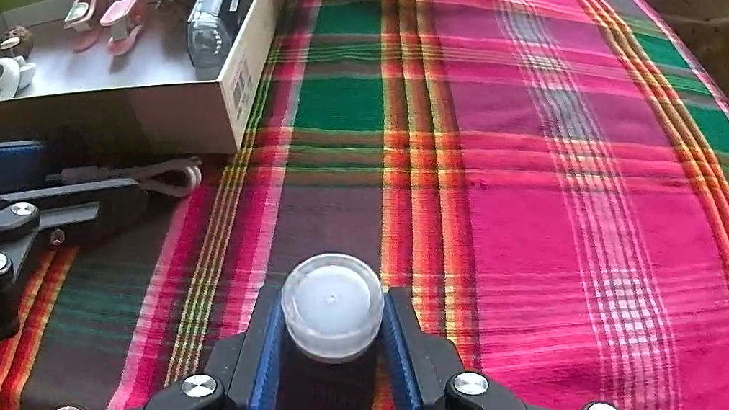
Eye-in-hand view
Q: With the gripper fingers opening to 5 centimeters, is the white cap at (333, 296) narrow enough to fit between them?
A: Yes
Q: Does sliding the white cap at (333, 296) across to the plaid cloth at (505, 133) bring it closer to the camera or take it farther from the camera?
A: Farther
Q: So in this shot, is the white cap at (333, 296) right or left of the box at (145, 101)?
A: Right
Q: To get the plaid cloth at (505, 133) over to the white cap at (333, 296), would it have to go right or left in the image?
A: Left
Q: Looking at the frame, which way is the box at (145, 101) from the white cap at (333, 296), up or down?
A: Up
